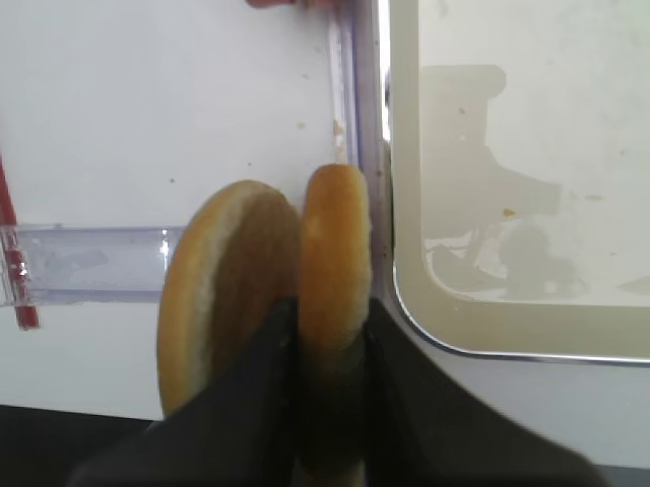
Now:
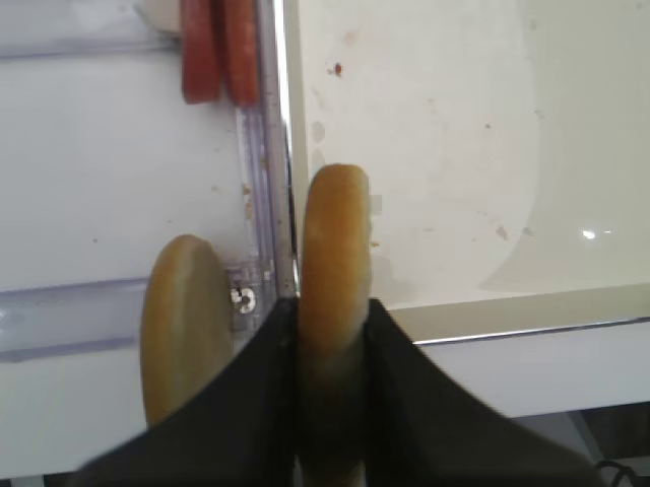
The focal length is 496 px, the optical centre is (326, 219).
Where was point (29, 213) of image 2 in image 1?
[108, 147]
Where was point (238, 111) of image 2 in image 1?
[332, 22]
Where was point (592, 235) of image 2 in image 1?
out of view
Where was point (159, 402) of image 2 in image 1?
[171, 395]
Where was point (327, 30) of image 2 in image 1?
out of view
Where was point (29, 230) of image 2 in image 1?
[108, 166]
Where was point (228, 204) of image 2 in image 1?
[315, 146]
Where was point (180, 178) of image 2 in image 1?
[261, 111]
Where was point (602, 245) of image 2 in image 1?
out of view
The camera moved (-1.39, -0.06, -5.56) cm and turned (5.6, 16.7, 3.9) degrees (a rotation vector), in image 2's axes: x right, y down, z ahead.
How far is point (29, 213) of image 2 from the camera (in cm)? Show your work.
In image 1: (108, 147)
Lens distortion: small
With the camera's turn undone = (108, 147) rotated by (-5.6, -16.7, -3.9) degrees = (-97, 210)
Shift in x = -97 - 29 = -126 px
Pixels from centre = -97 - 326 = -423 px
Depth = (focal length · move right - pixels from centre · move ahead) / shift = (496 · (-1.39) - (-423) · (-5.56)) / (-126) = (-689.44 - 2351.88) / (-126) = -3041.32 / (-126) = 24.1 cm
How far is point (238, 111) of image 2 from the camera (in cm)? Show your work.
In image 1: (332, 22)
Lens distortion: small
With the camera's turn undone = (332, 22) rotated by (-5.6, -16.7, -3.9) degrees = (174, 74)
Shift in x = 174 - 238 = -64 px
Pixels from centre = 174 - 326 = -152 px
Depth = (focal length · move right - pixels from centre · move ahead) / shift = (496 · (-1.39) - (-152) · (-5.56)) / (-64) = (-689.44 - 845.12) / (-64) = -1534.56 / (-64) = 24.0 cm
